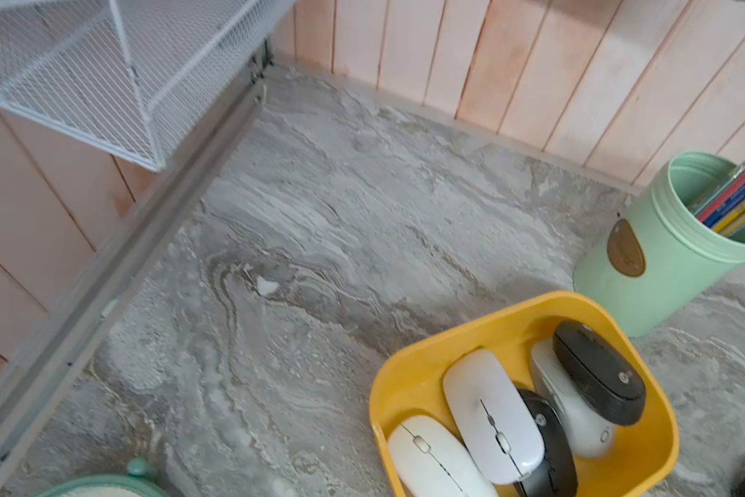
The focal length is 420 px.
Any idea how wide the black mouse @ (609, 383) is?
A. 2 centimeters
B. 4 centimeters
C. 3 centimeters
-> B
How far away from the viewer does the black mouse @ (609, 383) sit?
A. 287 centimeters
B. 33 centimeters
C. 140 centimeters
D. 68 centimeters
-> B
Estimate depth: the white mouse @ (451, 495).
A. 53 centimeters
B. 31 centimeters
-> B
